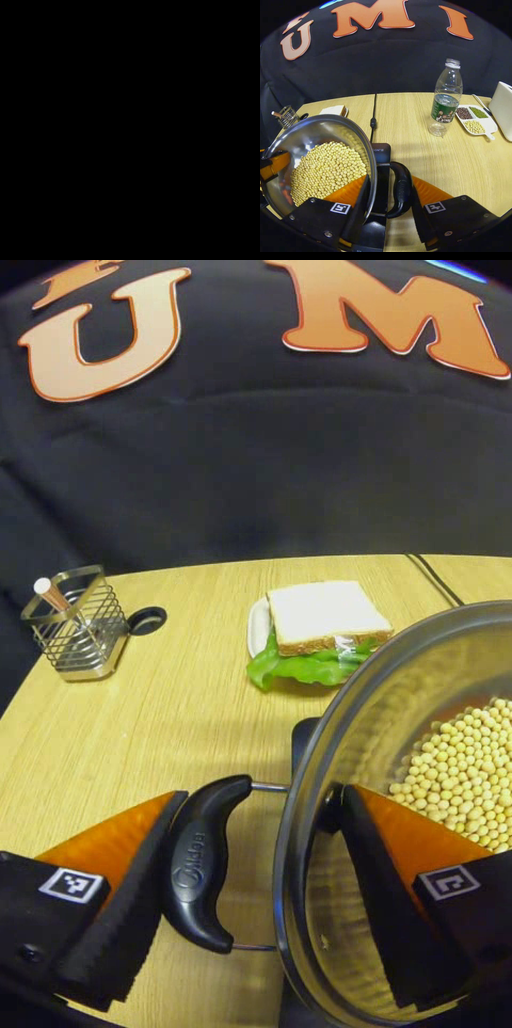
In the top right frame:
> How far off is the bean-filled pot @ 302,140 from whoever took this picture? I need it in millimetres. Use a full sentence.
The estimated depth of the bean-filled pot @ 302,140 from the camera is 200 millimetres.
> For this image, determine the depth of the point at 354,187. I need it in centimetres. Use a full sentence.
The distance between the lens and the point at 354,187 is 9.5 centimetres.
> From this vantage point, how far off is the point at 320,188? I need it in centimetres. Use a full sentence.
The point at 320,188 has a depth from the camera of 13.8 centimetres.
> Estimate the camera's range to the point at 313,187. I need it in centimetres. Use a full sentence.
The camera is separated from the point at 313,187 by 14.0 centimetres.
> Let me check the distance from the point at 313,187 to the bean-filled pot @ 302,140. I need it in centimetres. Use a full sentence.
The segment joining the point at 313,187 and the bean-filled pot @ 302,140 has a length of 11.9 centimetres.
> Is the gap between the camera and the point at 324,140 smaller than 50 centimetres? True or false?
True
